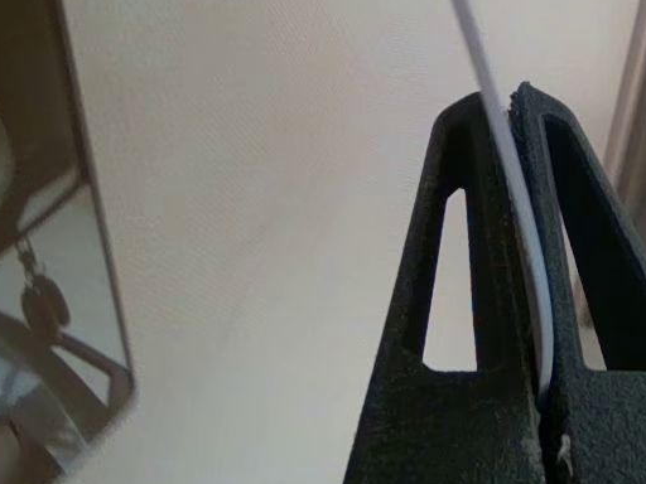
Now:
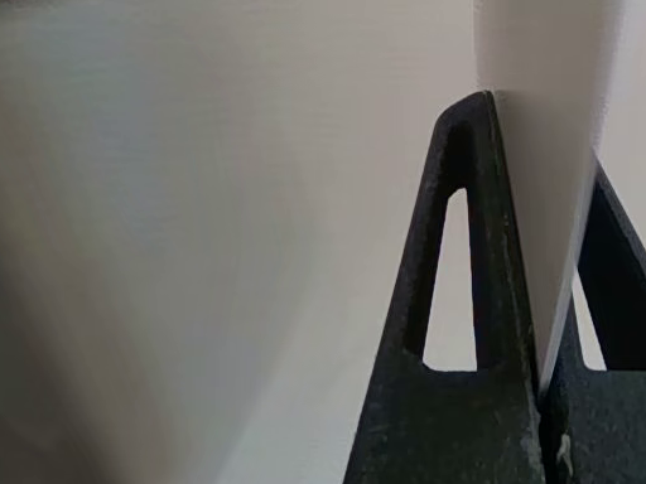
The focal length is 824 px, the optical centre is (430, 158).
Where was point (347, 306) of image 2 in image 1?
[235, 218]
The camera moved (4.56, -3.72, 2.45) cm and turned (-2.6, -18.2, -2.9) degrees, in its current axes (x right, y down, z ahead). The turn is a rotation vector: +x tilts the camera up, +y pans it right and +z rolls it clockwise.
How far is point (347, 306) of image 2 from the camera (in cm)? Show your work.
In image 1: (235, 218)
Lens distortion: small
Without the rotation = (235, 218) rotated by (2.6, 18.2, 2.9) degrees = (499, 176)
Disparity in x = 499 - 347 = 152 px
Pixels from centre = 499 - 430 = 69 px
Depth = (focal length · move right - pixels from centre · move ahead) / disparity = (824 · 4.56 - 69 · 2.45) / 152 = (3757.44 - 169.05) / 152 = 3588.39 / 152 = 23.6 cm
